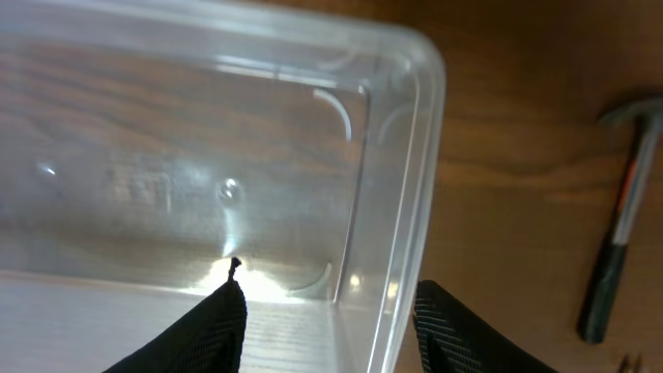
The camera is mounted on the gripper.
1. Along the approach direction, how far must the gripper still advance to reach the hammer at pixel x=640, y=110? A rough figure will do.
About 0.15m along the axis.
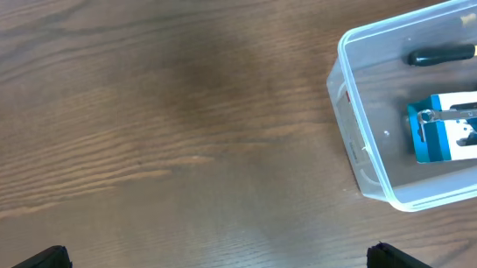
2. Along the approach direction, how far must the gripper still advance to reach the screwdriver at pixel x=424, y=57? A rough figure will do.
About 0.30m along the axis.
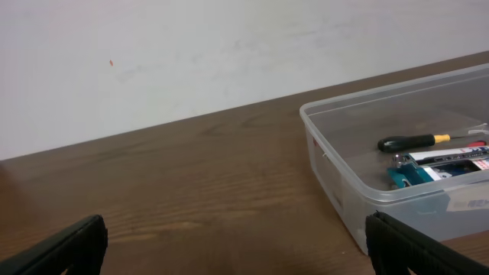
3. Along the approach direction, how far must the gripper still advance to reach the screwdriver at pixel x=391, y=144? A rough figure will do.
About 0.26m along the axis.
